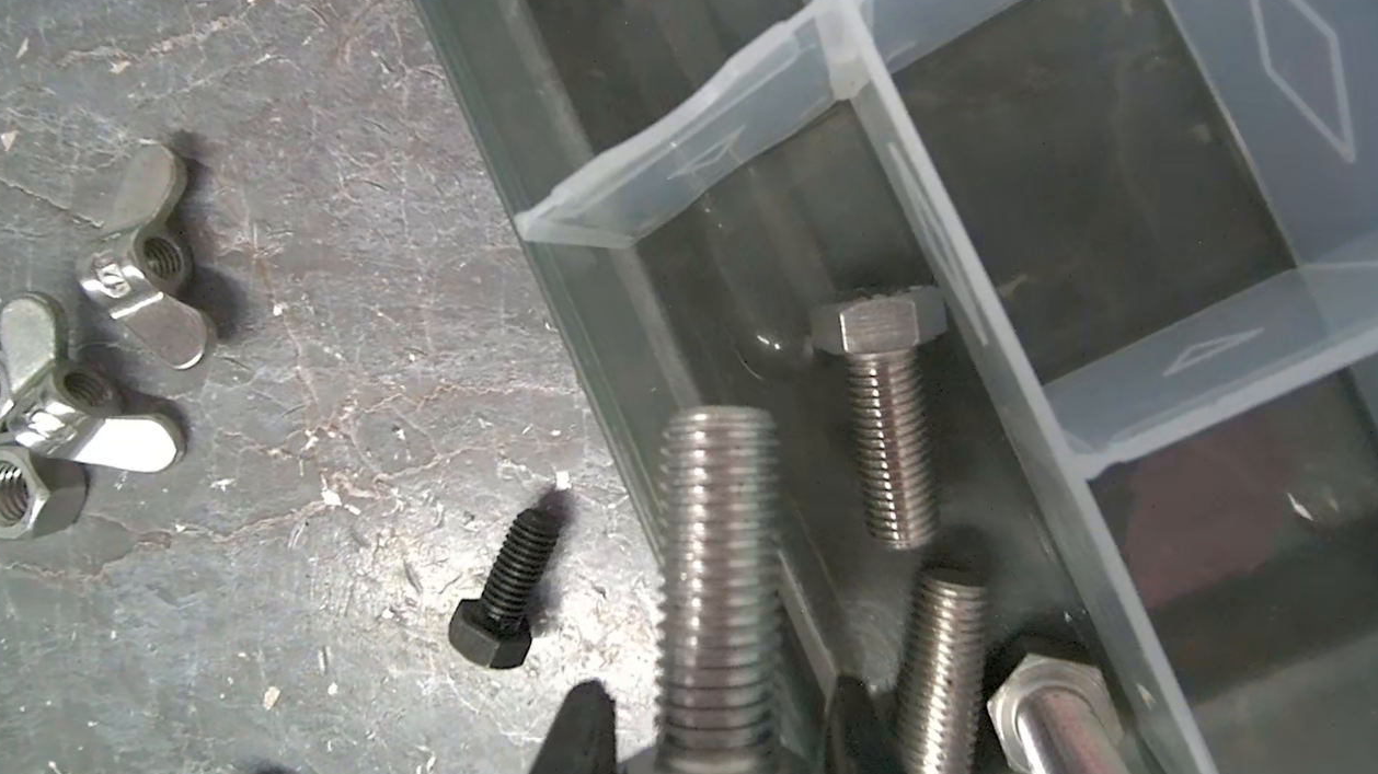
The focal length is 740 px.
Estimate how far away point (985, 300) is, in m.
0.105
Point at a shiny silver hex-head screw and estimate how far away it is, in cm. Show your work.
Position in the image: (882, 327)
Edge pixels: (874, 296), (924, 545)
Apparent span = √((924 − 874)² + (545 − 296)²) = 254 px
True span ≈ 5.0 cm
Depth = focal length × true span ÷ apparent span = 740 × 5.0 ÷ 254 = 14.6 cm
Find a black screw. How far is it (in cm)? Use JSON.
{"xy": [487, 628], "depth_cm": 16.8}
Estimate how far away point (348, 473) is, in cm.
19.1
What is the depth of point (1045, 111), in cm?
15.7
